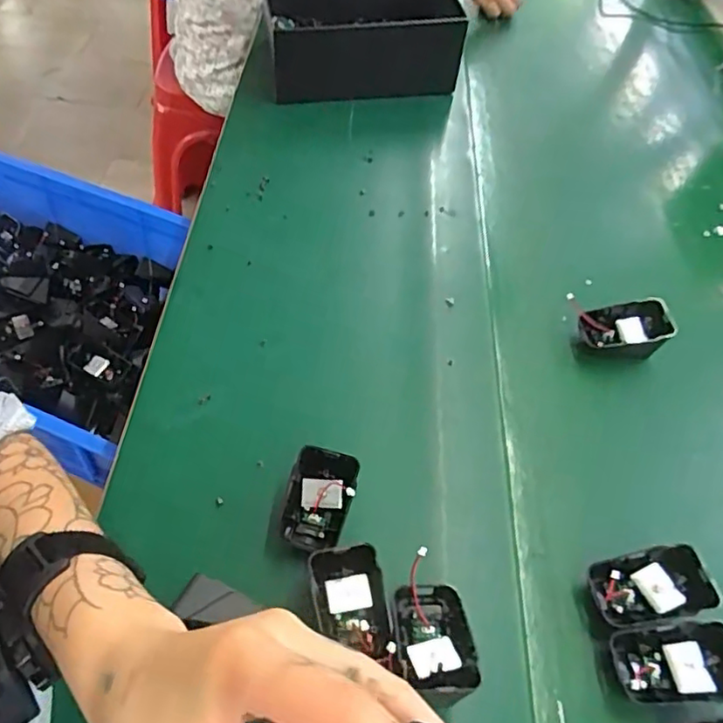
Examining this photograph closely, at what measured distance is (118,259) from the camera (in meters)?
0.990

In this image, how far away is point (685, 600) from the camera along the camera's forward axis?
40.2 cm

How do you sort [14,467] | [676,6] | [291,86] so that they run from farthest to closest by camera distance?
[676,6] → [291,86] → [14,467]

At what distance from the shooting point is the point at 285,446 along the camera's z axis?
465 mm

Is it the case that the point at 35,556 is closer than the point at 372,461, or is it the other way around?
the point at 35,556

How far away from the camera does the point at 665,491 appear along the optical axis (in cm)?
48.2

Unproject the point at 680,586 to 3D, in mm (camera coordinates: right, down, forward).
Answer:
(202, 146, 401)

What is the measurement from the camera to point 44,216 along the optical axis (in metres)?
0.982

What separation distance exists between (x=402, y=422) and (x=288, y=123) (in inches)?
17.59

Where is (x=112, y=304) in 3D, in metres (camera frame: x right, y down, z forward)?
(-0.342, -0.076, 0.792)

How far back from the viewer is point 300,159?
2.310ft

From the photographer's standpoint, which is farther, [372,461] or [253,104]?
[253,104]

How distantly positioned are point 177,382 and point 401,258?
26.2cm

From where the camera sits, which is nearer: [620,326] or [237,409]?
[237,409]

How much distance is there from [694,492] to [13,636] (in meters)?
0.474

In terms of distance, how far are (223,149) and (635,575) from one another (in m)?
0.590

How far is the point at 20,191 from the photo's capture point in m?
0.958

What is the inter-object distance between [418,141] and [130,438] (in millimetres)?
498

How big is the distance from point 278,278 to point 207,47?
0.787 meters

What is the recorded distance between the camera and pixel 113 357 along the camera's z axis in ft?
2.354

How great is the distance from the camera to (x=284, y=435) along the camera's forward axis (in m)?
0.472

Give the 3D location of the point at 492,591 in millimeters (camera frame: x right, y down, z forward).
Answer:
(87, 160, 416)

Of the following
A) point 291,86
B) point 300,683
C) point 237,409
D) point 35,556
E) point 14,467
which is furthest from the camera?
point 291,86
